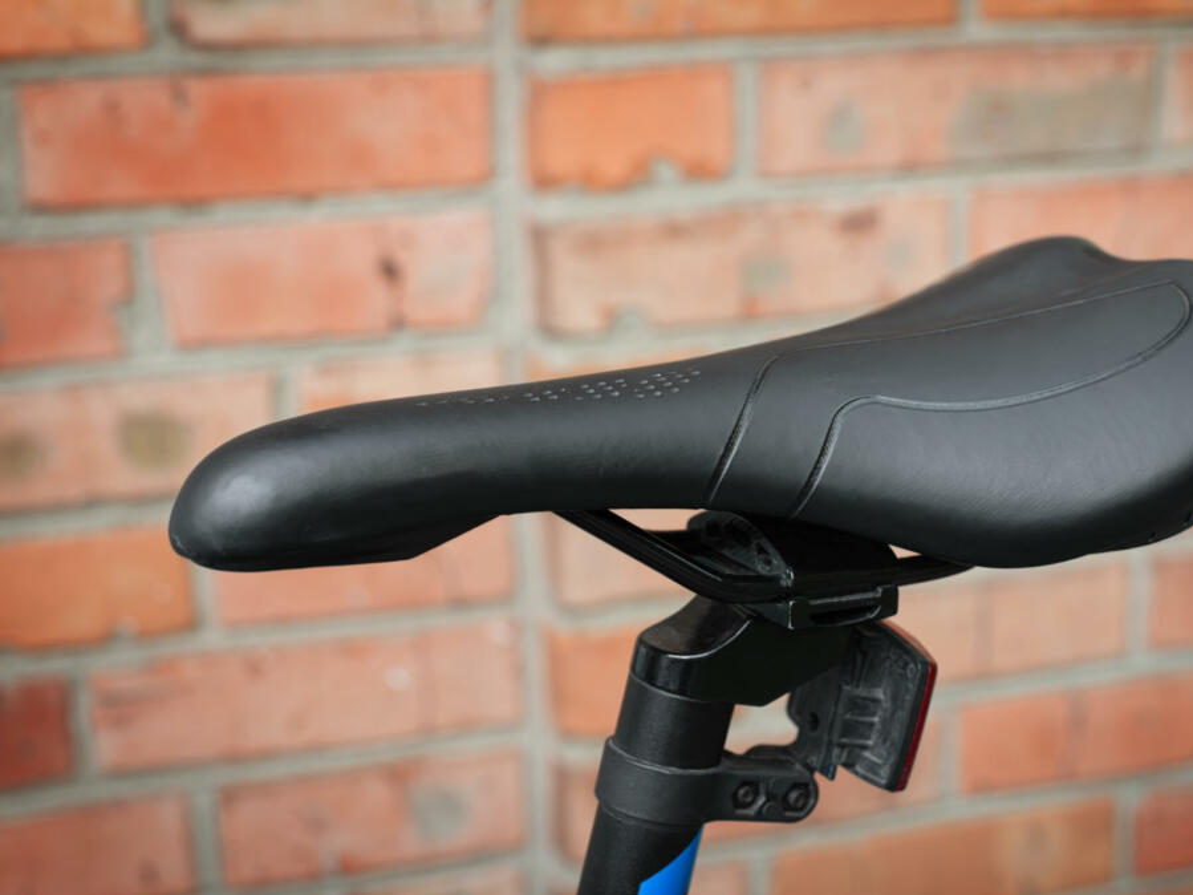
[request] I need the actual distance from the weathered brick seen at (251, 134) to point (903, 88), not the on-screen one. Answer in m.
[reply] Best guess: 0.364 metres.
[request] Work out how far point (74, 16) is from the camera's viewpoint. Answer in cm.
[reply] Approximately 101.9 centimetres.
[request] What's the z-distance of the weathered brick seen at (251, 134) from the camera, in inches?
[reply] About 41.7 inches.
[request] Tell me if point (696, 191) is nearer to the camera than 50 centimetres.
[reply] No
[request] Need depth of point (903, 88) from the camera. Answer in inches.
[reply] It's 45.0 inches away.
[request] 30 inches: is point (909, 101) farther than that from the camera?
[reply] Yes
